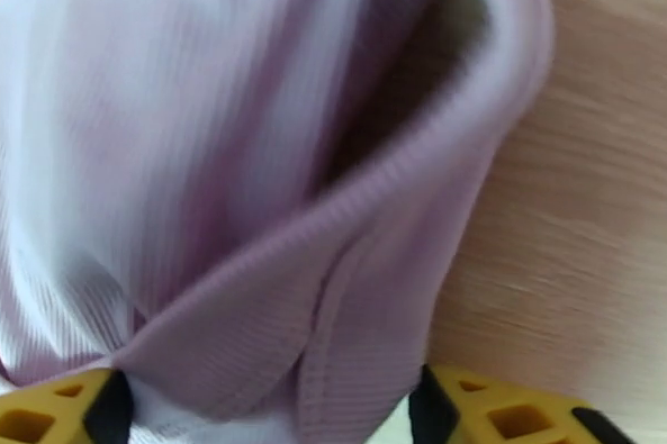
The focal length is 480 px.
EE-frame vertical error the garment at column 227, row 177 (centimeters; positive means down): -4
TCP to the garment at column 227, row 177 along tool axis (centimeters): 2
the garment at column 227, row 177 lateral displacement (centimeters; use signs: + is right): -1
